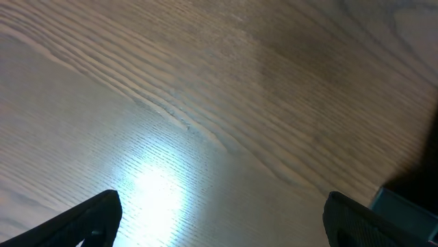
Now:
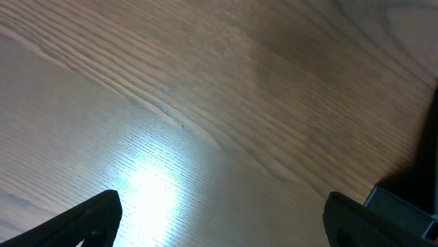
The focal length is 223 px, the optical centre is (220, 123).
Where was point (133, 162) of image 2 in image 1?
[140, 164]
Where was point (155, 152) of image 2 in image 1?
[161, 154]
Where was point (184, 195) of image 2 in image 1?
[189, 197]
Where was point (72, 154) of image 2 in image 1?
[80, 155]
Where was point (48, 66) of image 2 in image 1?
[57, 69]
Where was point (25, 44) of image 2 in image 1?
[36, 48]
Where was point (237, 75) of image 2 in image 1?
[242, 78]
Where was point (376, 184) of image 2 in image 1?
[381, 187]
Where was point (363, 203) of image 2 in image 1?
[367, 205]
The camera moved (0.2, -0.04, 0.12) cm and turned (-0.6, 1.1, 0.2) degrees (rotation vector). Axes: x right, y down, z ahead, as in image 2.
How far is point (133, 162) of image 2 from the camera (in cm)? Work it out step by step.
Match in image 1: (140, 164)
Lens distortion: small
Corrected for the turn = (140, 164) rotated by (0.6, -1.1, -0.2) degrees = (135, 162)
Parallax in x = 135 − 133 = 2 px, too small to triangulate
Depth ≈ 29.8 cm
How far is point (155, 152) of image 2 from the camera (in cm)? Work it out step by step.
Match in image 1: (161, 154)
Lens distortion: small
Corrected for the turn = (161, 154) rotated by (0.6, -1.1, -0.2) degrees = (157, 152)
Parallax in x = 157 − 155 = 2 px, too small to triangulate
Depth ≈ 29.6 cm
